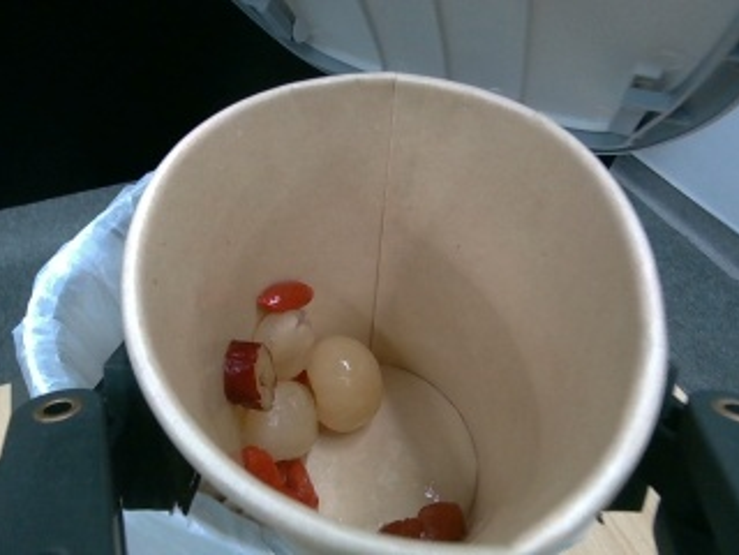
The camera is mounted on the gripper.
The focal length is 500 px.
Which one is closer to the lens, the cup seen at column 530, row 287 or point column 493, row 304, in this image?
The cup seen at column 530, row 287, by the look of it.
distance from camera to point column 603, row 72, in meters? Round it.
It's 0.17 m away.
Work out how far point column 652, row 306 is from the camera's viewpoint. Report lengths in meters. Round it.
It's roughly 0.08 m from the lens.
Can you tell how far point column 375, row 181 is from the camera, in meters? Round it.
Looks like 0.13 m.
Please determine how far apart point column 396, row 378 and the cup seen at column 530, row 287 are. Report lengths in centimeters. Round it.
Straight line: 8 cm.
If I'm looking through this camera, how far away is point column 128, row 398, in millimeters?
71 mm or so.
